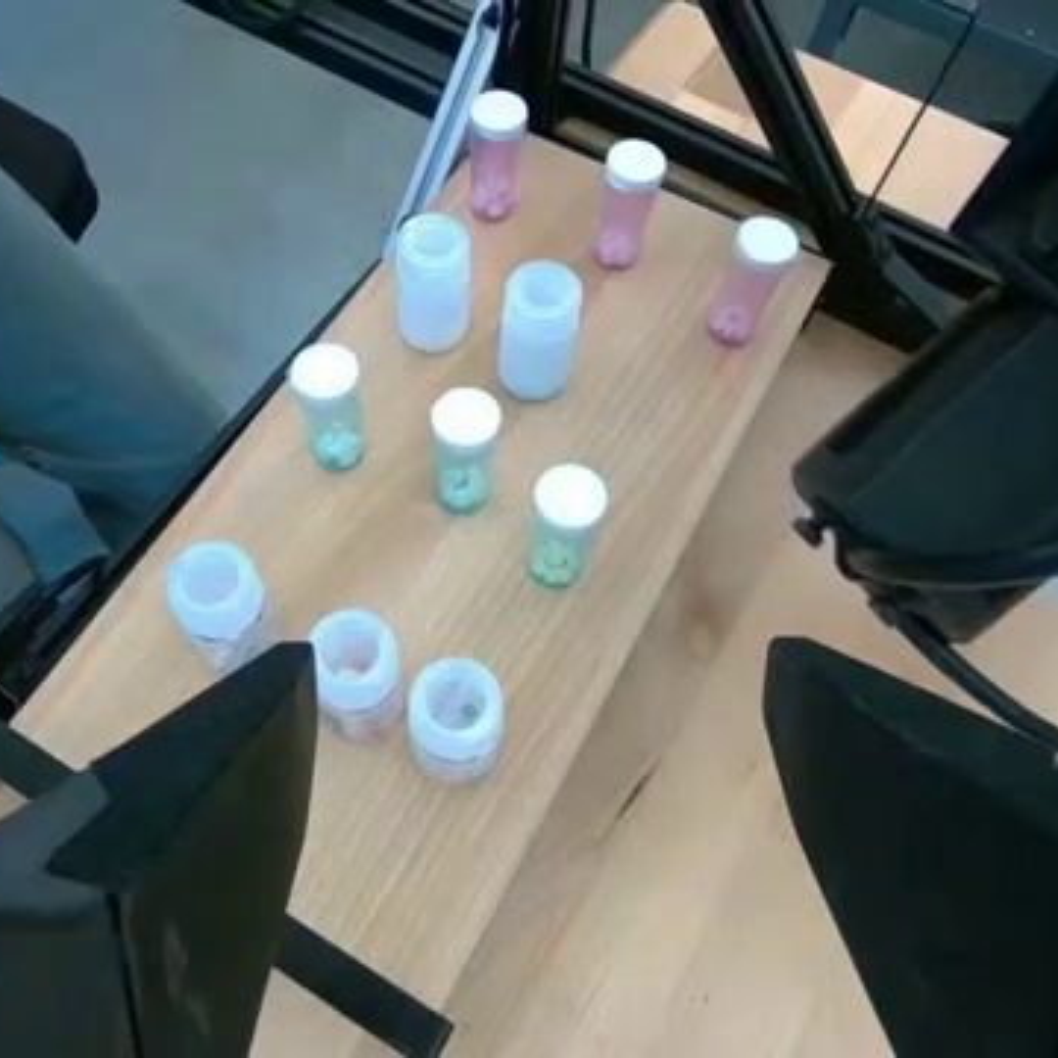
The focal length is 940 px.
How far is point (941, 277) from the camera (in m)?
0.527
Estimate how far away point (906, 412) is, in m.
0.202
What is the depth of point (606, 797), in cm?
40.9
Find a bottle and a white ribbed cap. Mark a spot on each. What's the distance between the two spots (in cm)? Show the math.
Bottle: at (762, 236), depth ≈ 41.4 cm
White ribbed cap: at (456, 700), depth ≈ 32.1 cm
Difference across the image ≈ 23.0 cm
Depth difference = 41.4 - 32.1 = 9.3 cm
Distance = sqrt(difference across the image^2 + depth difference^2) = sqrt(23.0^2 + 9.3^2) = 24.8 cm
